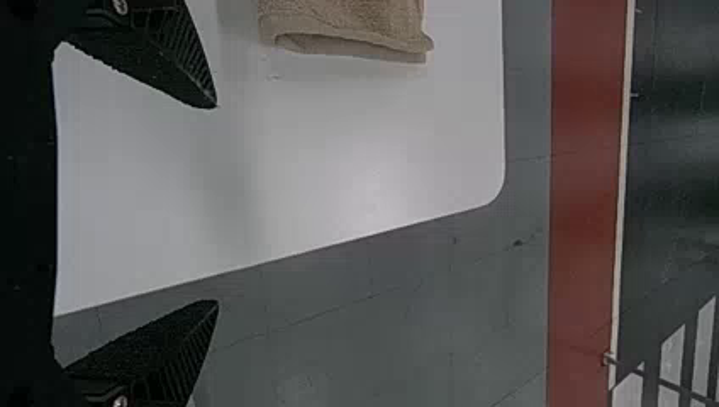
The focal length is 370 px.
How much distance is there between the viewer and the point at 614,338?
2.56 metres

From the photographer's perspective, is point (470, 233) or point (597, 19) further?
point (597, 19)

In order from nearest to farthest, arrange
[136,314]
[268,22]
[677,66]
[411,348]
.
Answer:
[268,22]
[136,314]
[411,348]
[677,66]

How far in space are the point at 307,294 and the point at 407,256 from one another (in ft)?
1.39

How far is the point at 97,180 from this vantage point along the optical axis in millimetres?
216

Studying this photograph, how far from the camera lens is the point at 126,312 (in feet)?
3.06

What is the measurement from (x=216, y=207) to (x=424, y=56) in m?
0.23

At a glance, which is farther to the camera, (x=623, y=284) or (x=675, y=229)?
(x=675, y=229)

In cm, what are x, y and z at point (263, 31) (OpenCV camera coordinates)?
(-6.6, -11.2, 24.0)

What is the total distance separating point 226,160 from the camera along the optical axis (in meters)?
0.26

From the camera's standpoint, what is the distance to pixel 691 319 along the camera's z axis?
3.51m

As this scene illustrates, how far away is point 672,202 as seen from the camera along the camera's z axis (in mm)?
2984

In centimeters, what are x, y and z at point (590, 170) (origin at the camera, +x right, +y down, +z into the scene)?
(133.4, -18.6, 215.9)

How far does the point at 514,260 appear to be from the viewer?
1.82 metres

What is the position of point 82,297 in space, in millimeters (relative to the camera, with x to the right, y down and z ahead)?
(-169, 57, 218)

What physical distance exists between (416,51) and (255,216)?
191mm

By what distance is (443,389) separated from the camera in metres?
1.63

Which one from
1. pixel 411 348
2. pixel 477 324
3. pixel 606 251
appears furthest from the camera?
pixel 606 251

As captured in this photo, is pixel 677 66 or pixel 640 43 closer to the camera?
pixel 640 43

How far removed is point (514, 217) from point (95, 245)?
1.80 m

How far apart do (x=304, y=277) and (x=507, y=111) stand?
117.7 cm

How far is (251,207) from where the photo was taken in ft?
0.88

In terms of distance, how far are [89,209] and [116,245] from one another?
0.085 feet
